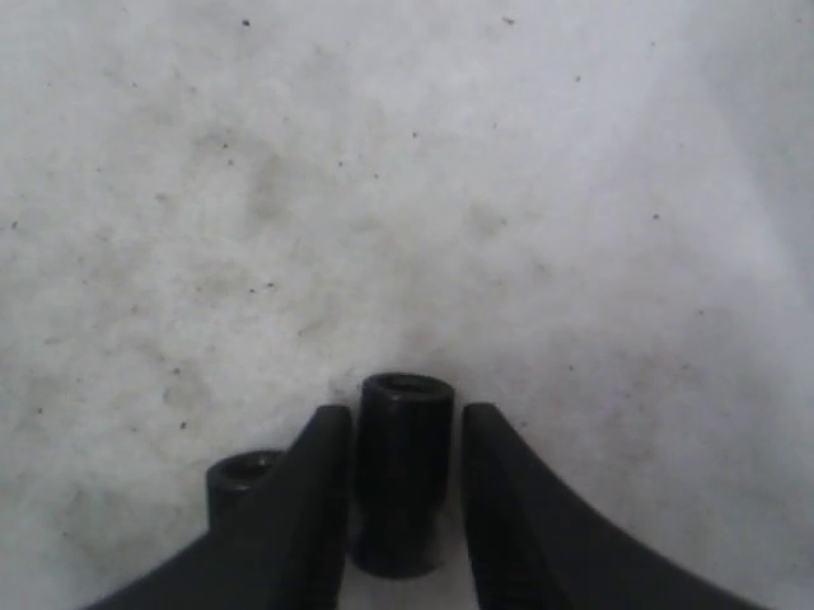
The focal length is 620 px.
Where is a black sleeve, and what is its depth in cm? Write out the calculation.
Location: (405, 489)
Endpoints: (394, 578), (407, 374)
Apparent span = √((407 - 394)² + (578 - 374)²) = 204 px
Physical span ≈ 3.6 cm
Depth = focal length × physical span / apparent span = 620 × 3.6 / 204 = 10.9 cm
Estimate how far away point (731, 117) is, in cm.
12.4
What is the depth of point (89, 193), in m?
0.12
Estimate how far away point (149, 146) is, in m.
0.12
